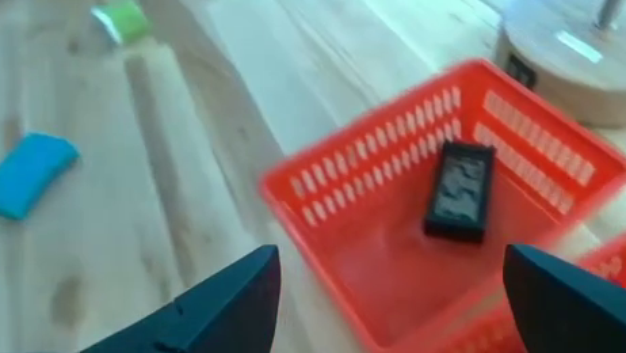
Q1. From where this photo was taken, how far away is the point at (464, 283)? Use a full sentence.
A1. From the lens, the point at (464, 283) is about 0.225 meters away.

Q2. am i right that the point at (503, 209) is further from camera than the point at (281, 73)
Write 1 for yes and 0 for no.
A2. 0

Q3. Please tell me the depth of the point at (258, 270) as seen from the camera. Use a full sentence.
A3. The point at (258, 270) appears at a camera distance of 0.089 meters.

